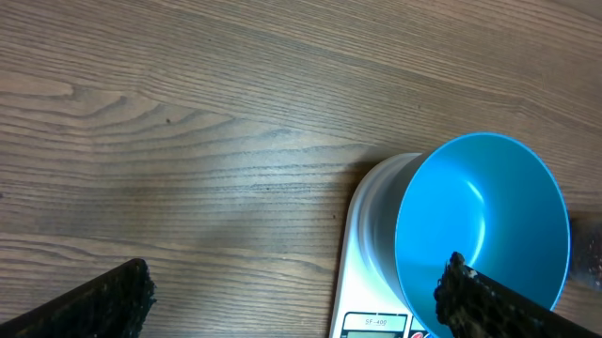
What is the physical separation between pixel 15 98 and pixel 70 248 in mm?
125

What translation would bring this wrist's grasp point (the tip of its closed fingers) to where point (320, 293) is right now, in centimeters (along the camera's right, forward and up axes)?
(1.8, 20.0, -8.7)

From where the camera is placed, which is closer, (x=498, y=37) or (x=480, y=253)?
(x=480, y=253)

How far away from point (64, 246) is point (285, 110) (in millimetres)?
216

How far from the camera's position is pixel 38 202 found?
0.235 m

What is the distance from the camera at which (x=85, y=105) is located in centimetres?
24.9

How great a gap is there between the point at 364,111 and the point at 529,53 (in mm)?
262

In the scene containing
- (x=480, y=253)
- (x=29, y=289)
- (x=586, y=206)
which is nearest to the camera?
(x=29, y=289)

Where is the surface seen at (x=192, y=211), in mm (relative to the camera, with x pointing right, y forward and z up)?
(-96, 267, -37)

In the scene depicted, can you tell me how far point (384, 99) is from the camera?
331 millimetres

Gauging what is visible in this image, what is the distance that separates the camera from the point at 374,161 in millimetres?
323

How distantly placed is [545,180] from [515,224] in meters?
0.052

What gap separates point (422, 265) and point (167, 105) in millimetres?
274

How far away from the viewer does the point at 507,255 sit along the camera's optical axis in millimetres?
284

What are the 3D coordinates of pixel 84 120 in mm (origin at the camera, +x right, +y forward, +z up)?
(-179, 248, 40)

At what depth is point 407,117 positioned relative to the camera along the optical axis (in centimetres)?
33.8

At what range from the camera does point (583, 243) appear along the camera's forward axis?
36.8 cm

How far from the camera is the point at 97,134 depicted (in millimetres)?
250

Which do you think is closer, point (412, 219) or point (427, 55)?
point (412, 219)

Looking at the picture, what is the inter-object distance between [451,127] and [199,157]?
0.281 m

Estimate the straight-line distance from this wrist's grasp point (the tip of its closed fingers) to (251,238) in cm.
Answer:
19.3

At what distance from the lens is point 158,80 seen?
0.875 ft

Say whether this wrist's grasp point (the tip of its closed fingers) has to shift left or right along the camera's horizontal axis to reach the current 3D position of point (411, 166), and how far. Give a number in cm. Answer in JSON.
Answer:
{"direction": "right", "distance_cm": 8.4}

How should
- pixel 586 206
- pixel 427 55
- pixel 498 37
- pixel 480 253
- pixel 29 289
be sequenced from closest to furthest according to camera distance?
pixel 29 289
pixel 480 253
pixel 427 55
pixel 498 37
pixel 586 206

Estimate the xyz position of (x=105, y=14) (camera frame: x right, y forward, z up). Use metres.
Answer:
(-0.168, 0.259, 0.133)

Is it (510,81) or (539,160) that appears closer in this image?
(539,160)

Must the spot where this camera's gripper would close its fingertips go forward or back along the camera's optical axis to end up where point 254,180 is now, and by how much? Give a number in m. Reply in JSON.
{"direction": "forward", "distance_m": 0.189}
